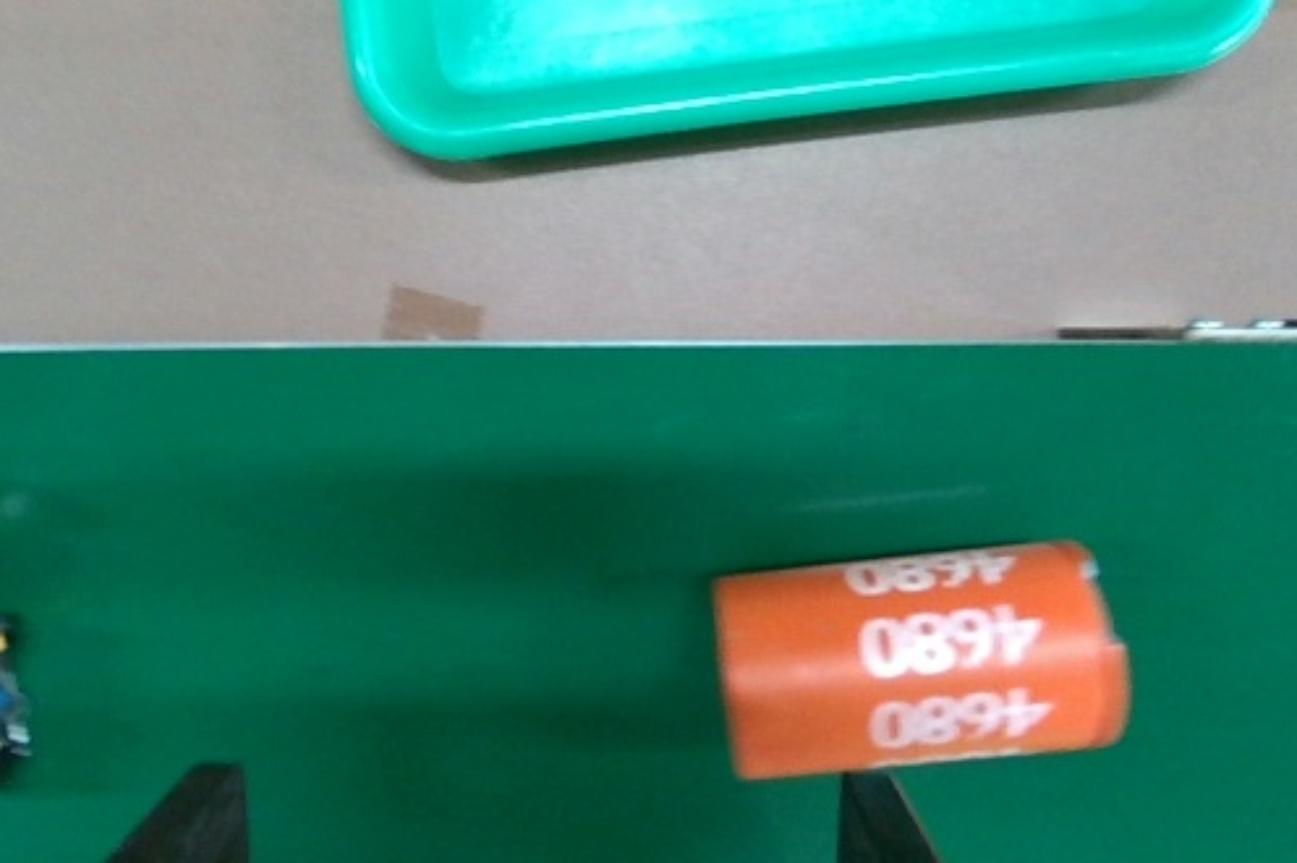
(1) Seen through the back of a slide of this image, which side holds the orange cylinder located at <958, 652>, right or left?
Solution: Left.
(2) Would turning the camera to the right make the orange cylinder located at <958, 652> drift toward the edge of the frame?
Solution: No.
